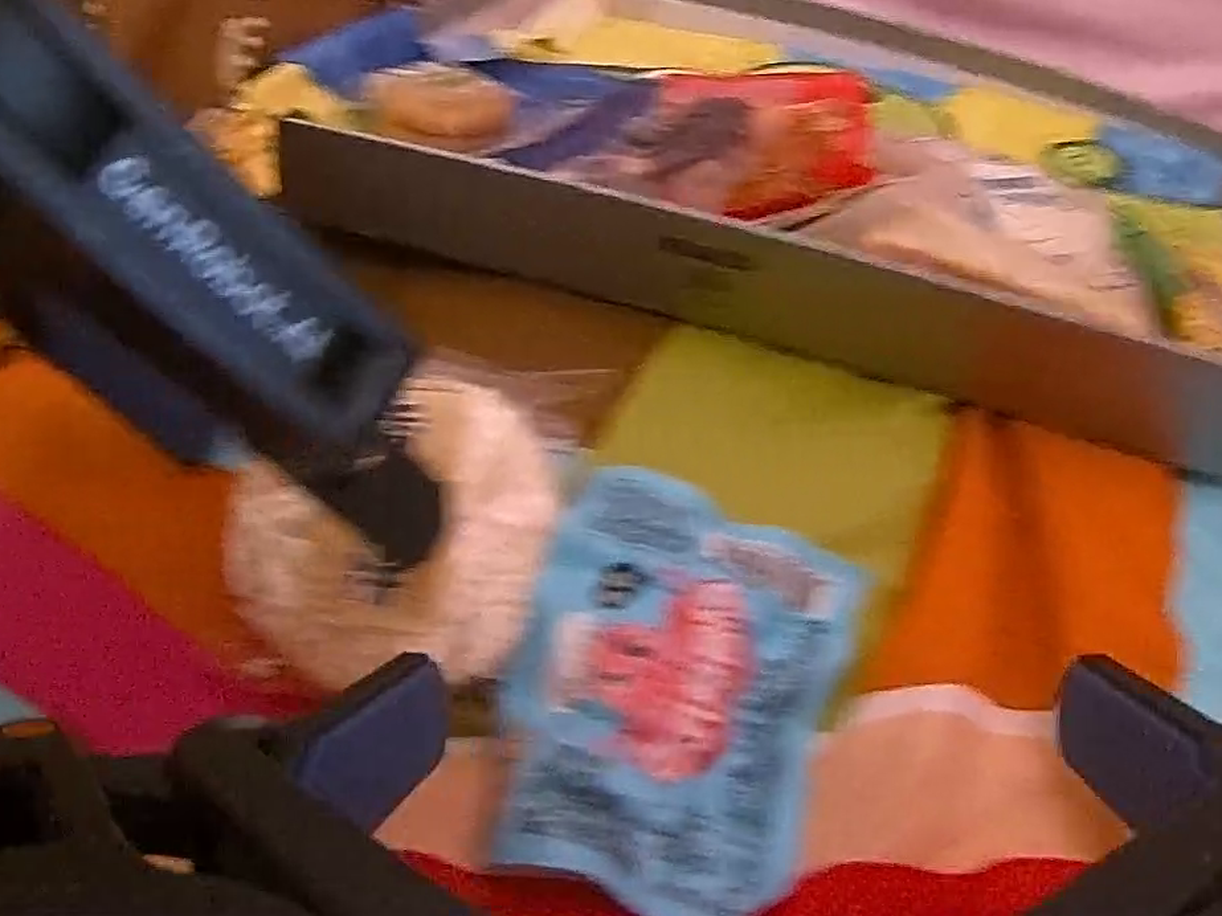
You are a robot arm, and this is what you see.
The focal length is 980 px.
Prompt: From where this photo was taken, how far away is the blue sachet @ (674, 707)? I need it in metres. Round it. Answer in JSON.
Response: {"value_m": 0.17}

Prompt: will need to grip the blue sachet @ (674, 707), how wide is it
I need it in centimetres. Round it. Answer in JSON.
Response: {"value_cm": 6}

